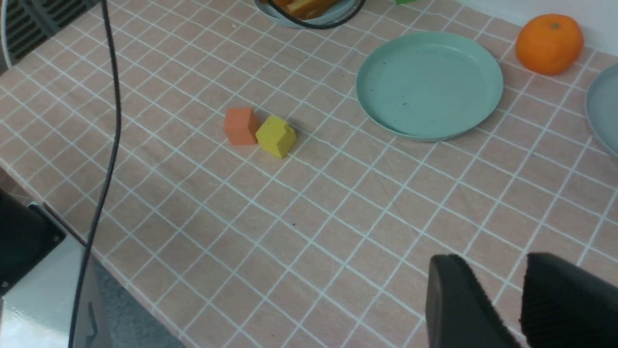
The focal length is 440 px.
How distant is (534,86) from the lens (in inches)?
22.34

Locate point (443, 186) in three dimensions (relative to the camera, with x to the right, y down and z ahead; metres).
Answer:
(0.147, 0.005, 0.513)

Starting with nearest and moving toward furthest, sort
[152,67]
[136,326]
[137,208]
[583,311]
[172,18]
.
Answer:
[583,311] < [137,208] < [152,67] < [172,18] < [136,326]

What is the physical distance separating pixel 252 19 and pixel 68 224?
0.421m

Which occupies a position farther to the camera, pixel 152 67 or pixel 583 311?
pixel 152 67

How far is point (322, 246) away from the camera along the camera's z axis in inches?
19.56

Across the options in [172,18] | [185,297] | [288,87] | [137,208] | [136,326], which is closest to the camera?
[185,297]

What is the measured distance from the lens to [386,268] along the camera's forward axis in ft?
1.549

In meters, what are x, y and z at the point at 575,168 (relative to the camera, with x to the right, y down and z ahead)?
(0.290, -0.015, 0.498)

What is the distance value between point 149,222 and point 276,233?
0.166 metres

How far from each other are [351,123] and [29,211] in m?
0.421

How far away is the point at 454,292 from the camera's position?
0.093m

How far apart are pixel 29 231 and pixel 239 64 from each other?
14.29 inches

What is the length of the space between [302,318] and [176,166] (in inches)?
10.77

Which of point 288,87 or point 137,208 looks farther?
point 288,87

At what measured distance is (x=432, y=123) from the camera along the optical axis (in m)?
0.559

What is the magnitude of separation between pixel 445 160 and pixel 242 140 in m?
0.263

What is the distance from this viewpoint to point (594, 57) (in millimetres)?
579

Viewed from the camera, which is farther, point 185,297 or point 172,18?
point 172,18

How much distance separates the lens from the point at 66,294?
1.717 ft

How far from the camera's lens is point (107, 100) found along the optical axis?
0.680 m

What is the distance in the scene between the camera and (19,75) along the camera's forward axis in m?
0.746

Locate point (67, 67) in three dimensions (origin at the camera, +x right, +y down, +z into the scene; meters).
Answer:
(-0.421, -0.191, 0.738)
